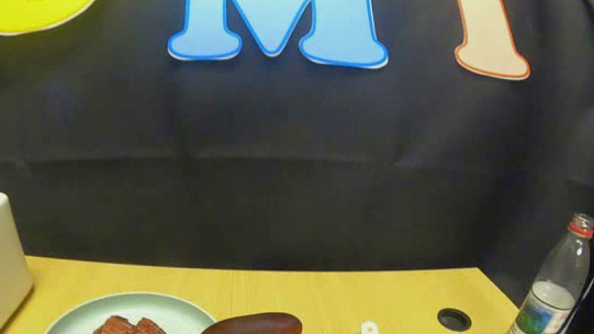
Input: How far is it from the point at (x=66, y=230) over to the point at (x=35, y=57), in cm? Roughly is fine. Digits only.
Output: 34
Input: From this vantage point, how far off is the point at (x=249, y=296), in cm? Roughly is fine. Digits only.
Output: 44
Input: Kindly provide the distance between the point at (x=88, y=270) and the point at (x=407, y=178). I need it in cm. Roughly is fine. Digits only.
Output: 54
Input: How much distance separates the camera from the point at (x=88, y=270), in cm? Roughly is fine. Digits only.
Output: 44
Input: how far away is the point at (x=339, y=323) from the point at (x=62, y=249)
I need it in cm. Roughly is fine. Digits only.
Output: 48
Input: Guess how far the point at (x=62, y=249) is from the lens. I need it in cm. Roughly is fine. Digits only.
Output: 49
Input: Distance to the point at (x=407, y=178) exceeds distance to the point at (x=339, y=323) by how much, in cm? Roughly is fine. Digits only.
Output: 19
